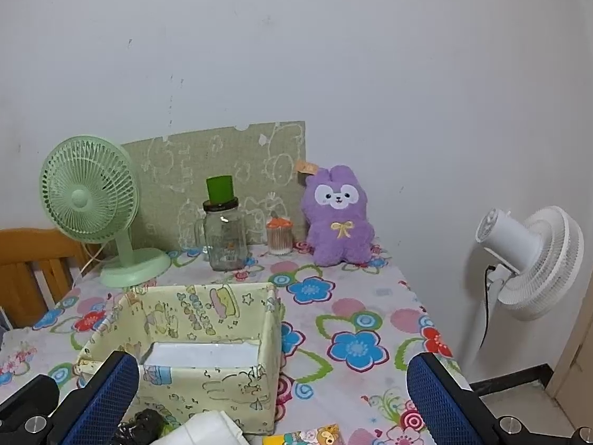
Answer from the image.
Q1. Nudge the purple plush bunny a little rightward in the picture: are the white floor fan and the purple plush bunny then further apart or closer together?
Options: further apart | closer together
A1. closer together

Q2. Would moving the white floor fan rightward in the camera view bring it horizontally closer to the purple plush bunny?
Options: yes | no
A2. no

